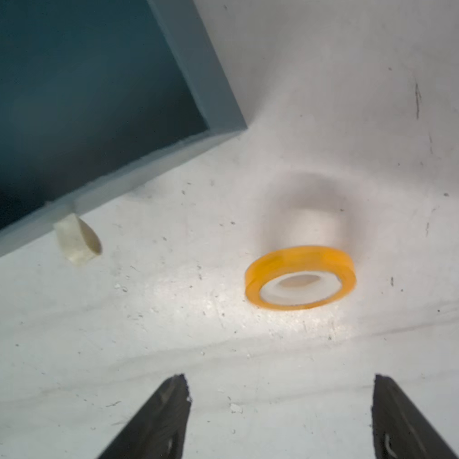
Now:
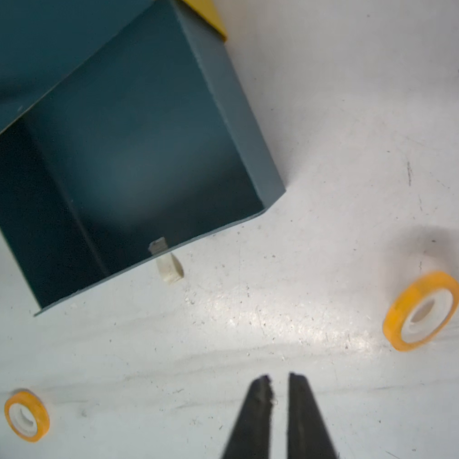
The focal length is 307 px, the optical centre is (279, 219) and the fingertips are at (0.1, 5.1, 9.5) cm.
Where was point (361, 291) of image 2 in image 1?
[349, 266]
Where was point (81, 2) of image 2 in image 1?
out of view
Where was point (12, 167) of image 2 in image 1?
out of view
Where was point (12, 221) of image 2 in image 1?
out of view
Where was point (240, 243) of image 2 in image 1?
[186, 207]
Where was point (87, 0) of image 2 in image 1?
out of view
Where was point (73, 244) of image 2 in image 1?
out of view
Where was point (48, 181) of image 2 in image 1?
out of view
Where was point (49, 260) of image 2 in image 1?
out of view
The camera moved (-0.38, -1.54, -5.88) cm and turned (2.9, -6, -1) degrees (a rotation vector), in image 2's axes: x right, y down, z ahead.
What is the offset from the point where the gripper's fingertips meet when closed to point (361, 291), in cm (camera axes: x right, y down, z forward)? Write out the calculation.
Same point in image 1: (349, 266)
Lens distortion: small
With the camera's turn undone = (349, 266) rotated by (-2.9, 6, 1) degrees = (384, 285)
Parallax in x = 384 − 361 = 23 px
Pixels from centre = 384 − 279 = 105 px
Depth = (focal length × move right − pixels from centre × move ahead) / parallax = (307 × (-0.38) − 105 × (-5.88)) / 23 = (-116.66 − (-617.4)) / 23 = 500.74 / 23 = 21.8 cm
Right of the camera ≈ 5.8 cm
Down from the camera ≈ 4.8 cm
Offset = (right, down, depth) − fingertips = (5.8, 4.8, 21.8) − (0.1, 5.1, 9.5) = (5.7, -0.3, 12.3) cm
Would the fingertips close on that exact spot? no
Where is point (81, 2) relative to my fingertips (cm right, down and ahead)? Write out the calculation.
Same point in image 1: out of view, so can't triangulate
Estimated depth ≈ 12.0 cm
Right of the camera ≈ -7.8 cm
Down from the camera ≈ -8.0 cm
Offset = (right, down, depth) − fingertips = (-7.8, -8.0, 12.0) − (0.1, 5.1, 9.5) = (-7.9, -13.1, 2.5) cm
Would the fingertips close on that exact spot? no
